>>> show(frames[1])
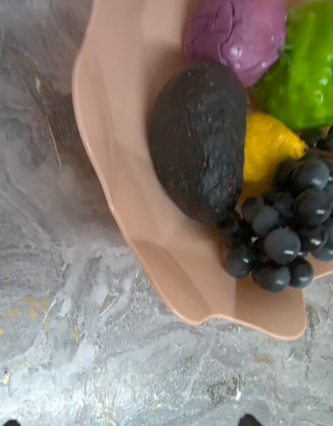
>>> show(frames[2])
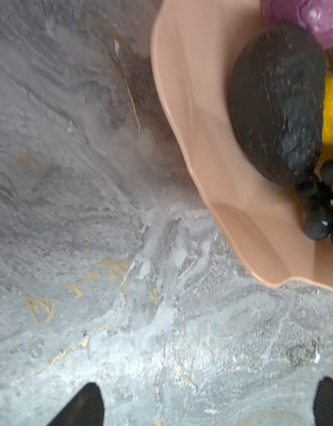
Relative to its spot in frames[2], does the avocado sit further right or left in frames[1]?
Left.

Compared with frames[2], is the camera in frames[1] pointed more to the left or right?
Right.

